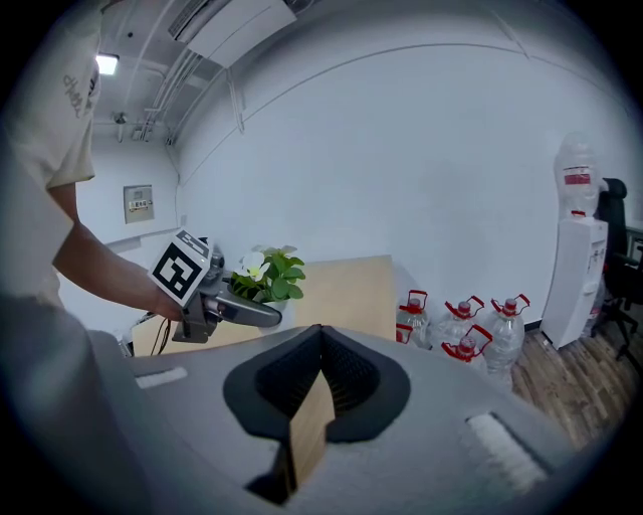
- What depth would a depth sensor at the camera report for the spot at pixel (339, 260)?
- 959 mm
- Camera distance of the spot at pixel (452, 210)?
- 641 mm
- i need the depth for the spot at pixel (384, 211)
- 792 mm
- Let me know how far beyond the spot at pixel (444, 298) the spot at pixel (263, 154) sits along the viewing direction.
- 277 mm
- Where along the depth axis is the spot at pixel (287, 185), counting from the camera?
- 1001 mm
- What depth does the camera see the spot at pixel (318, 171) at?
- 886 mm
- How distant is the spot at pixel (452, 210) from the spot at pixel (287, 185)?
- 1025 mm
